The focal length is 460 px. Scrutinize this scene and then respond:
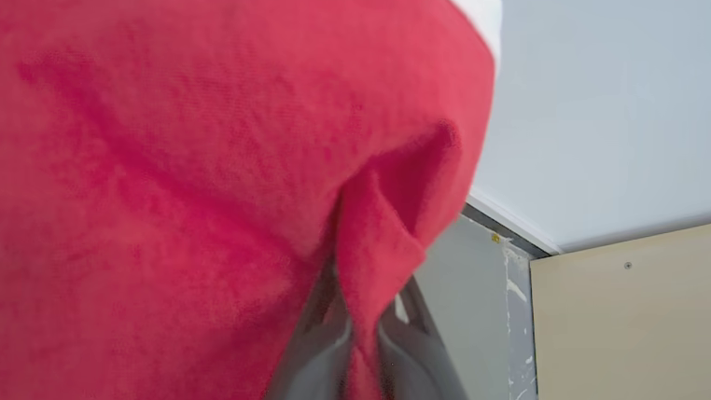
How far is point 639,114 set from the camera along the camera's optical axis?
0.57 metres

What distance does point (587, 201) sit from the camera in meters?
0.74

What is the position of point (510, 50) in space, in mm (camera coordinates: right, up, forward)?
(175, 168, 522)

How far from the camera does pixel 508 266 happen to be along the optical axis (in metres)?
0.86

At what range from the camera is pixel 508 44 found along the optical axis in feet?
1.70

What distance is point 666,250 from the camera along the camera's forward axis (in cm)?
72.6

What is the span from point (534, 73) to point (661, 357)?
463 millimetres

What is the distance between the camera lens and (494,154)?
26.39 inches

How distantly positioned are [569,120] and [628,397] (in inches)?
17.84

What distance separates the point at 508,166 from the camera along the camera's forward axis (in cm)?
68.8

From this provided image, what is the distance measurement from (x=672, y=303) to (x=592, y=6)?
1.498 ft

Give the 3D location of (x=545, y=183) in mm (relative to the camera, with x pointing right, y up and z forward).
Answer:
(302, 28, 713)

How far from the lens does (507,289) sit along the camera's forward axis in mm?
829

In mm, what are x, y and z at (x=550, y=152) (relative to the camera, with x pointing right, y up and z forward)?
(281, 69, 652)

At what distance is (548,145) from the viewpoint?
643 mm
